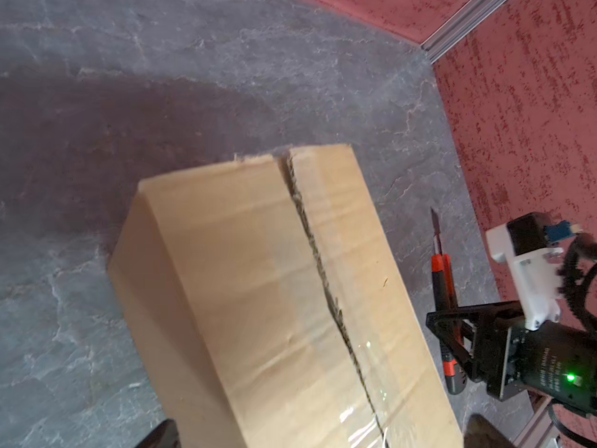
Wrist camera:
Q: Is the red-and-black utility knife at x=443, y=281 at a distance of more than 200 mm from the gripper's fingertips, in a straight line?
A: Yes.
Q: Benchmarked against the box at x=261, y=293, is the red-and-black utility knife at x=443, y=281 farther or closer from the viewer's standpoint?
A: Farther.
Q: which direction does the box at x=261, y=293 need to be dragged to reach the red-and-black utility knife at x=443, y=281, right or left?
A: Right.
